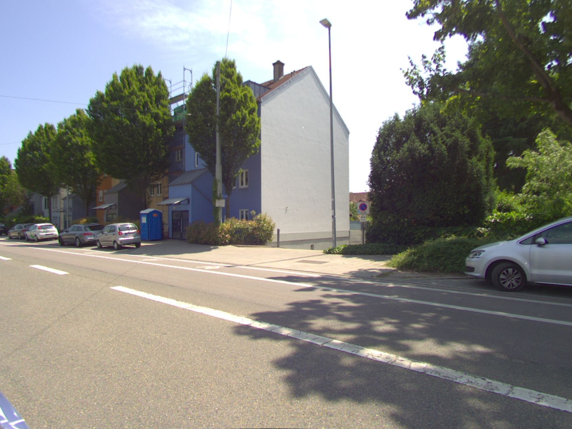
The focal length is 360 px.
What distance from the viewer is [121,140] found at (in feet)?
83.8

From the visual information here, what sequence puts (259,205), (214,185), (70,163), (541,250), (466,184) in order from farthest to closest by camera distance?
(70,163), (214,185), (259,205), (466,184), (541,250)

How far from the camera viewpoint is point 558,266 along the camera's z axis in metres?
7.39

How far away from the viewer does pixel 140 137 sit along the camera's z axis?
84.0ft

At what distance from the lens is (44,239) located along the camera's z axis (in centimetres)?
2989

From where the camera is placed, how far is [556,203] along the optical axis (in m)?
13.0

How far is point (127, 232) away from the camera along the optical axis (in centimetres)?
2047

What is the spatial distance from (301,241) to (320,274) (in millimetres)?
16398

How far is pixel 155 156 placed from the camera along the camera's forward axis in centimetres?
2675

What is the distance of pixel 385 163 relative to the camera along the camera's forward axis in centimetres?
1579

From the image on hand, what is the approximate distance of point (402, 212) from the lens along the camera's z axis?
1683cm

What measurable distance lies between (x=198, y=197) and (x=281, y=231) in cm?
630

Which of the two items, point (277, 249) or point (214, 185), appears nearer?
point (277, 249)

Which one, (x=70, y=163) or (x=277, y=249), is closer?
(x=277, y=249)

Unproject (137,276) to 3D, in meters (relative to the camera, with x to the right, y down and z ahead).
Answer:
(-4.00, 1.61, 9.46)

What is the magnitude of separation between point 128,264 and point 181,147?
16932 mm

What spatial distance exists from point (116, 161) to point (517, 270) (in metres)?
25.2

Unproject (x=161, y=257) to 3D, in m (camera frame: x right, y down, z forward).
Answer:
(-6.00, 1.99, 16.85)

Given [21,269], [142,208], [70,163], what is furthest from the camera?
[70,163]

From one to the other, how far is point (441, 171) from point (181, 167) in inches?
839

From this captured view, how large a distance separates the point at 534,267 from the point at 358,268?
490 centimetres

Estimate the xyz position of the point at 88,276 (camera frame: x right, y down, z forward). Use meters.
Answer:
(-5.22, 1.61, 9.23)
